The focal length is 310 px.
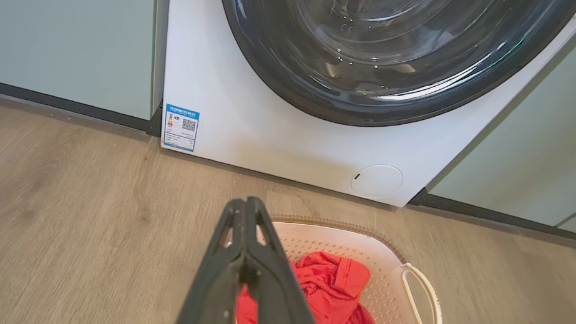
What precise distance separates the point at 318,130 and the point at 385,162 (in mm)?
172

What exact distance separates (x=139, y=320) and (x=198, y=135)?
361 mm

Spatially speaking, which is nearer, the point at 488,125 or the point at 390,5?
the point at 390,5

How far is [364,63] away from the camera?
0.515 m

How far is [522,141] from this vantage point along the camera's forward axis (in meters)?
0.664

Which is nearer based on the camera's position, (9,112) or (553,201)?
(9,112)

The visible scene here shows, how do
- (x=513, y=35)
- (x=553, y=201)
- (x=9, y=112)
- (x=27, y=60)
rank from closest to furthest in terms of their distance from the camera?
(x=513, y=35) < (x=27, y=60) < (x=9, y=112) < (x=553, y=201)

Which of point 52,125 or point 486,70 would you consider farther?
point 52,125

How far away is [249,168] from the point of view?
0.706 m

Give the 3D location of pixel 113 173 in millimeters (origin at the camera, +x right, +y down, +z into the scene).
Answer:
(-366, 25, 601)

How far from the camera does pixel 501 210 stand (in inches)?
32.61

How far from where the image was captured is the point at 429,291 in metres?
0.459

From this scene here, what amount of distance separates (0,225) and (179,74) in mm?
405

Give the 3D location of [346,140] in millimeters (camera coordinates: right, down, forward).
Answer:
(115, -43, 637)

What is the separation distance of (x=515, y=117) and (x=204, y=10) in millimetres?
600

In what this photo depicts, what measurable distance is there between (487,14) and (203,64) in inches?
17.14

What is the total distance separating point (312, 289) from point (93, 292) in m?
0.346

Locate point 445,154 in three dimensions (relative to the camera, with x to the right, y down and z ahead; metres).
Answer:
(0.324, -0.015, 0.669)

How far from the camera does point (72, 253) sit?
466mm

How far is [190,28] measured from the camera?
1.567ft

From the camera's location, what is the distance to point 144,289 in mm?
468

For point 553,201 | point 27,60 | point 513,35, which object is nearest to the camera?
point 513,35

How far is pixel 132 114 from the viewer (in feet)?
2.009
